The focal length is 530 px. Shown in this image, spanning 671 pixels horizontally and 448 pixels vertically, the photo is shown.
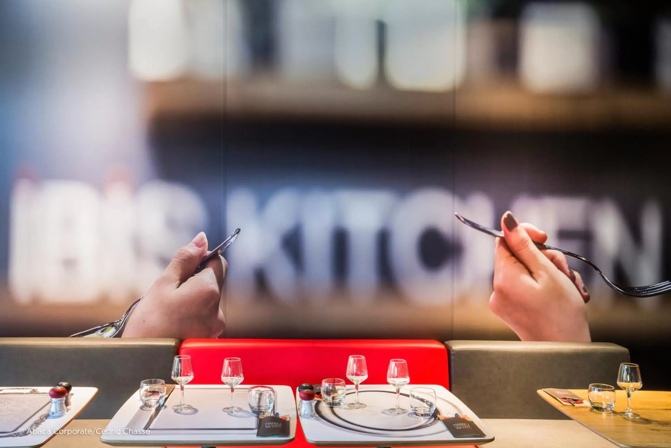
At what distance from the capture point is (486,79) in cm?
304

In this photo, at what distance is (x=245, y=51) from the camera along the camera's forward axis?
2996 millimetres

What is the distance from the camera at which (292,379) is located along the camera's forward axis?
8.93 ft

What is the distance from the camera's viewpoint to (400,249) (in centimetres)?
298

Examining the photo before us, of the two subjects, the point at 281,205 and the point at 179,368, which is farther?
the point at 281,205

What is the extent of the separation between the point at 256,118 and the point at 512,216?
1562 millimetres

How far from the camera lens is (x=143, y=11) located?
9.79 ft

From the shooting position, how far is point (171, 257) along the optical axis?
295 cm

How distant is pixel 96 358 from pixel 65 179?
3.30 feet

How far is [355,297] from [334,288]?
132 mm

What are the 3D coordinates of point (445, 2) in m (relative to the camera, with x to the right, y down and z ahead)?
(0.63, -1.26, 3.03)

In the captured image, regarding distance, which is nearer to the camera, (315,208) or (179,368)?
(179,368)

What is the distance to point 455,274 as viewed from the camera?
3.00 metres

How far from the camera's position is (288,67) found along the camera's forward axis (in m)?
3.00

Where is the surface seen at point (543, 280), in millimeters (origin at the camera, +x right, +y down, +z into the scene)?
(1171, 319, 2977)

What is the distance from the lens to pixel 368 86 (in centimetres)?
301

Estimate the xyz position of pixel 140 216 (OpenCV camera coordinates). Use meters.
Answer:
(-1.09, -0.04, 2.96)

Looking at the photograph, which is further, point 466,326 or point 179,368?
point 466,326

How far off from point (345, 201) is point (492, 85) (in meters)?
1.08

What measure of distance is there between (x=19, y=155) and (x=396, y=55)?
7.15 ft

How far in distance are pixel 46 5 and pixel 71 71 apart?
0.39 meters
